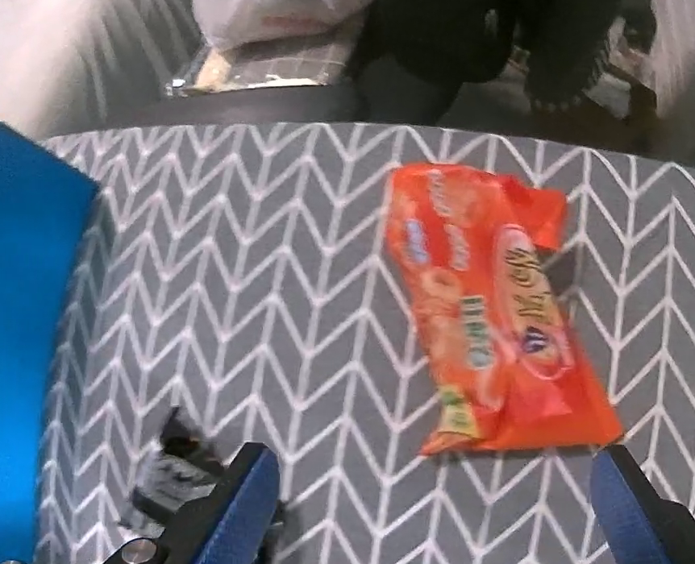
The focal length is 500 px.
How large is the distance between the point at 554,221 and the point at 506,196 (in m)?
0.03

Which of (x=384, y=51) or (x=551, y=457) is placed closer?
(x=551, y=457)

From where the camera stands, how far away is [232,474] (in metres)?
0.10

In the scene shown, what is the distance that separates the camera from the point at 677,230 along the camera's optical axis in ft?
0.74

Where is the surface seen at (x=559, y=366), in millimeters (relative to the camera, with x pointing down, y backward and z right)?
(37, -203, 92)

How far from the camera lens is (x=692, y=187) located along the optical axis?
228mm

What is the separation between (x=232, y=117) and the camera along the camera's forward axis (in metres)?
0.40

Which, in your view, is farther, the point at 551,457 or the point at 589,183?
the point at 589,183

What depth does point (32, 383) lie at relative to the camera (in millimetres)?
302

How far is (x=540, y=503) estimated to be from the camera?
21.5cm

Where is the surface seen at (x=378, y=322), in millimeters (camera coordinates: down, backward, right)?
(21, -261, 16)

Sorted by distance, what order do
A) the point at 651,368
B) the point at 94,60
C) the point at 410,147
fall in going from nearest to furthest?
the point at 651,368 < the point at 410,147 < the point at 94,60

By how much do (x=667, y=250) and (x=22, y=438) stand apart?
432 mm

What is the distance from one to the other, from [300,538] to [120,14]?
1.15 meters

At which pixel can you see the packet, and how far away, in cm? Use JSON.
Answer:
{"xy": [174, 472], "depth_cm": 23.7}

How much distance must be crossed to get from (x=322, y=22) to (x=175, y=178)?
1.072ft

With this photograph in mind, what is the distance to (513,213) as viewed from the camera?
0.20m

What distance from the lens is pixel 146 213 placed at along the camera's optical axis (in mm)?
325

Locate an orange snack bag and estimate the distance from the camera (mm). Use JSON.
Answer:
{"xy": [497, 311], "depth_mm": 224}
